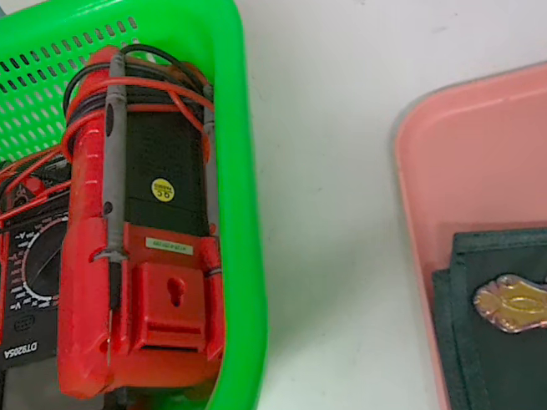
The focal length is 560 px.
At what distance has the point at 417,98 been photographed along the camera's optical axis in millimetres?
345

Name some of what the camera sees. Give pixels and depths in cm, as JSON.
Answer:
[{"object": "red multimeter", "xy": [143, 259], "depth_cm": 25.7}]

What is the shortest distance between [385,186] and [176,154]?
0.388 feet

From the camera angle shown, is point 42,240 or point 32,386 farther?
point 42,240

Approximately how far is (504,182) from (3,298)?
0.927 ft

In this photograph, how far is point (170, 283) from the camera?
0.26m

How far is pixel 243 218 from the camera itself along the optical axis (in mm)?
222

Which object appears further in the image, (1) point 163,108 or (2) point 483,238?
(1) point 163,108

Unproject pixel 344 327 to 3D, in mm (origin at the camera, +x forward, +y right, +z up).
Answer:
(291, 36, -60)

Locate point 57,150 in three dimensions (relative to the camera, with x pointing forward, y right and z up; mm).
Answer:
(341, -134, 30)

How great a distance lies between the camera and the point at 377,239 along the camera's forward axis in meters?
0.31

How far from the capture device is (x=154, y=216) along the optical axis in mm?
272

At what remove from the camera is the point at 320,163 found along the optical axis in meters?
0.34

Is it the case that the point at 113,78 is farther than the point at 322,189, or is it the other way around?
the point at 322,189

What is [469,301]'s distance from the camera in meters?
0.27

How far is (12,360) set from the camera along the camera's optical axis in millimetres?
292

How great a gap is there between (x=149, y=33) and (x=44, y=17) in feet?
0.20

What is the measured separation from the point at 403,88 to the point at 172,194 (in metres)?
0.16
